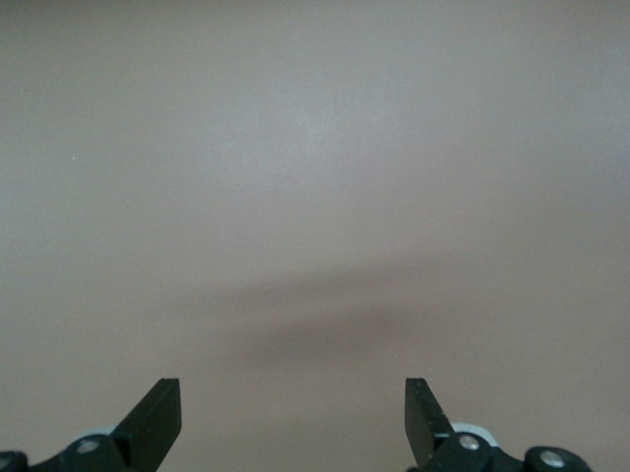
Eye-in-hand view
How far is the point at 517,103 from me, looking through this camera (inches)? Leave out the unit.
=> 21.4
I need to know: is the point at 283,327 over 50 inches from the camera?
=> No.
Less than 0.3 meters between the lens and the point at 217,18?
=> No.
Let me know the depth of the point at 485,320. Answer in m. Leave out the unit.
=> 0.583
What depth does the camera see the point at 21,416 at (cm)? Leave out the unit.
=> 59.1
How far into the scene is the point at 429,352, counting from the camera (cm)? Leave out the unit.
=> 58.8
